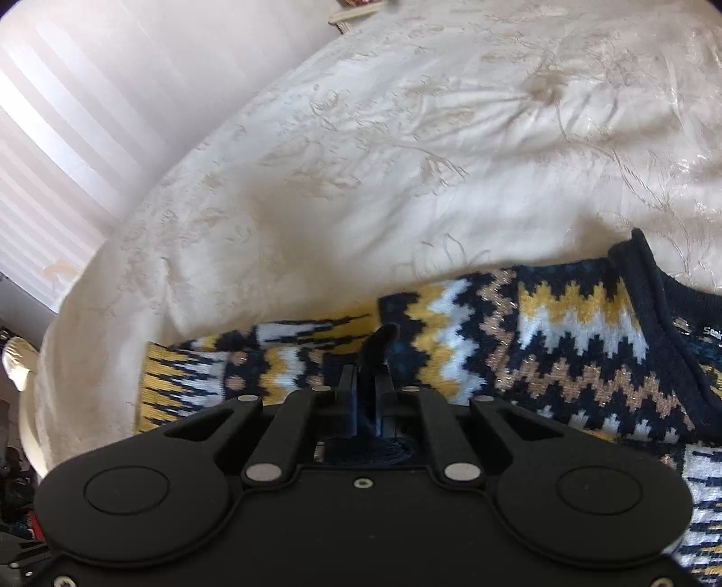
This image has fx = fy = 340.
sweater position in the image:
(564, 334)
